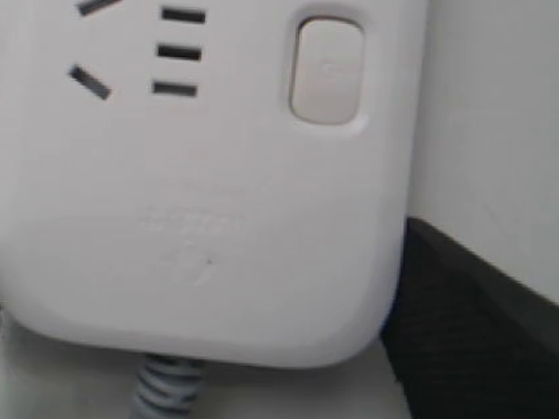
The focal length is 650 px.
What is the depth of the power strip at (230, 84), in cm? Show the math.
Physical size ~ 6.7 cm
Opposite edges: (9, 60), (415, 104)
Size in pixels = sqrt((415 - 9)**2 + (104 - 60)**2) = 408 px
Depth = focal length * physical size / size in pixels = 650 * 6.7 / 408 = 10.7 cm
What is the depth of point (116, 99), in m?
0.10
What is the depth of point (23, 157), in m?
0.10
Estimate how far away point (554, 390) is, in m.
0.06
